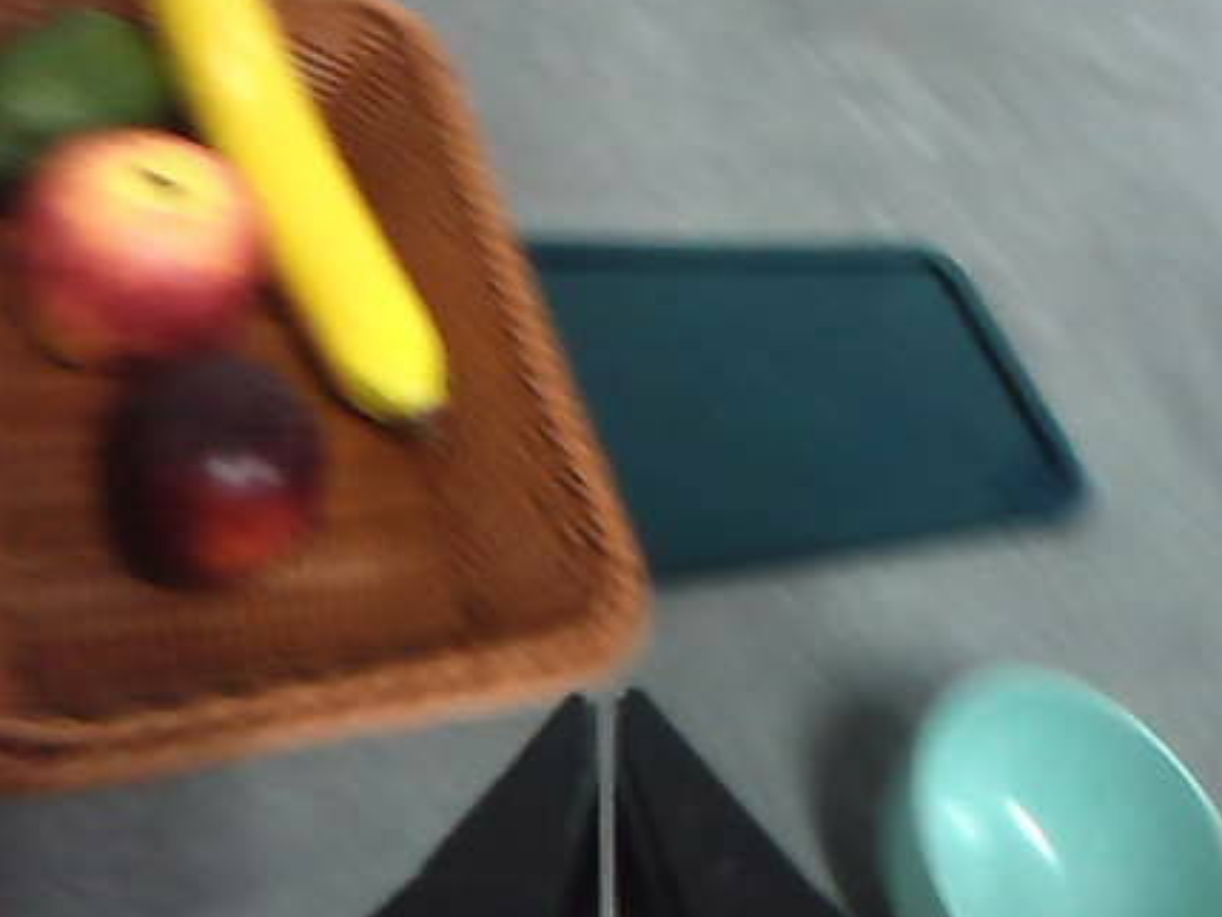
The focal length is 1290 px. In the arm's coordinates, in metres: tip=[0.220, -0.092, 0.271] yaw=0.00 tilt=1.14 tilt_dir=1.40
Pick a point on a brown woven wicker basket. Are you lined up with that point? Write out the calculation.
Brown woven wicker basket: at (499, 590)
Going straight down, the gripper lands: below the image
Offset right in the image ≈ 0.042 m
Offset up in the image ≈ 0.172 m
Image right, in the arm's axes = (cos(yaw), sin(yaw)) = (cos(0.00), sin(0.00)) = (1.000, 0.000)
Image up, in the arm's axes = (-sin(yaw), cos(yaw)) = (0.000, 1.000)
Move = offset right × image right + offset up × image up = 0.042 × (1.000, 0.000) + 0.172 × (0.000, 1.000) = (0.042, 0.172) m
New position = tip + move = (0.220, -0.092) + (0.042, 0.172) = (0.262, 0.080) m
Distance to move = √(0.042² + 0.172²) = 0.177 m
Lined up (within 0.02 m)? 0.177 ≥ 0.02, so no
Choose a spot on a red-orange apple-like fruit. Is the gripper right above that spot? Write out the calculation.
Red-orange apple-like fruit: at (135, 240)
Going straight down, the gripper lands: below the image
Offset right in the image ≈ -0.085 m
Offset up in the image ≈ 0.225 m
Image right, in the arm's axes = (cos(yaw), sin(yaw)) = (cos(0.00), sin(0.00)) = (1.000, 0.000)
Image up, in the arm's axes = (-sin(yaw), cos(yaw)) = (0.000, 1.000)
Move = offset right × image right + offset up × image up = -0.085 × (1.000, 0.000) + 0.225 × (0.000, 1.000) = (-0.085, 0.225) m
New position = tip + move = (0.220, -0.092) + (-0.085, 0.225) = (0.135, 0.133) m
Distance to move = √((-0.085)² + 0.225²) = 0.241 m
Lined up (within 0.02 m)? 0.241 ≥ 0.02, so no
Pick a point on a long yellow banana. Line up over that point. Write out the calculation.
Long yellow banana: at (289, 160)
Going straight down, the gripper lands: below the image
Offset right in the image ≈ -0.051 m
Offset up in the image ≈ 0.293 m
Image right, in the arm's axes = (cos(yaw), sin(yaw)) = (cos(0.00), sin(0.00)) = (1.000, 0.000)
Image up, in the arm's axes = (-sin(yaw), cos(yaw)) = (0.000, 1.000)
Move = offset right × image right + offset up × image up = -0.051 × (1.000, 0.000) + 0.293 × (0.000, 1.000) = (-0.051, 0.293) m
New position = tip + move = (0.220, -0.092) + (-0.051, 0.293) = (0.169, 0.201) m
Distance to move = √((-0.051)² + 0.293²) = 0.297 m
Lined up already (within 0.02 m)? 0.297 ≥ 0.02, so no
